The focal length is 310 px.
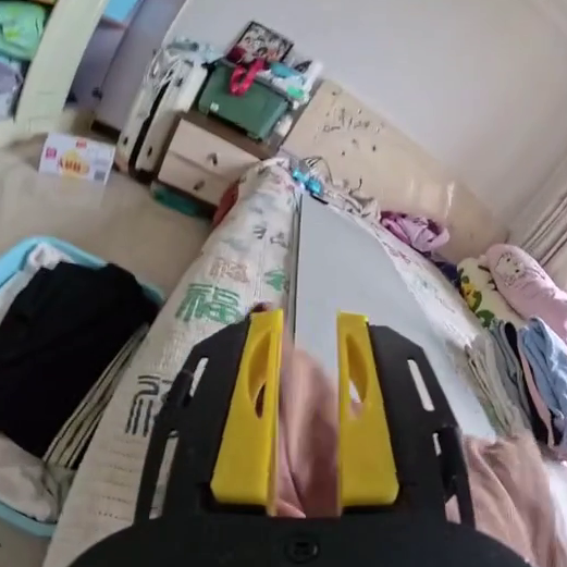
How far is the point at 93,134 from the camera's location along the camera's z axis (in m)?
2.128

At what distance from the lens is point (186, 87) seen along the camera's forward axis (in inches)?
66.34

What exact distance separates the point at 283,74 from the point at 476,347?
1990 millimetres

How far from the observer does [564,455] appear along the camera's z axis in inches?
21.87

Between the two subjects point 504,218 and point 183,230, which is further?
point 504,218

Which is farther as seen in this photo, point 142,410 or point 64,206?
point 64,206

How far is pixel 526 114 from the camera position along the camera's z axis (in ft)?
6.552

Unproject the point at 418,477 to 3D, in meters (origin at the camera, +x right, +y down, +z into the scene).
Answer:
(0.031, 0.044, 0.057)

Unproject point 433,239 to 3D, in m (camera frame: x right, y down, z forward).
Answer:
(1.172, -0.359, 2.208)

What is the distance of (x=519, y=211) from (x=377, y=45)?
204.9 centimetres

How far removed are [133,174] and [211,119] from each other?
0.654 meters

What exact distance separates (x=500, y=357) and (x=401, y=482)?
3.465 ft

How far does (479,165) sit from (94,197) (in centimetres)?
297.9

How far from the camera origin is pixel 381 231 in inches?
78.07

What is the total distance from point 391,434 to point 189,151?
2005 mm

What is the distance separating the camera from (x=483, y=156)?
224.5cm

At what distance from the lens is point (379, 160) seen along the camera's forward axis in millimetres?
2269

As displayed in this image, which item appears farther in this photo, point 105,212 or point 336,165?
point 336,165

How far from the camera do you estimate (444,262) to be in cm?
223.4

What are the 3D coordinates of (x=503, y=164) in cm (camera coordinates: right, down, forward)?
(199.4, -114.4, 225.3)

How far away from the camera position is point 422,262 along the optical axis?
193.3 centimetres

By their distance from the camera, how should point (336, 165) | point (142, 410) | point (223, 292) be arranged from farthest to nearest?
point (336, 165) > point (223, 292) > point (142, 410)

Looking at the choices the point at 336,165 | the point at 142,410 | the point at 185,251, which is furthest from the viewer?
the point at 336,165
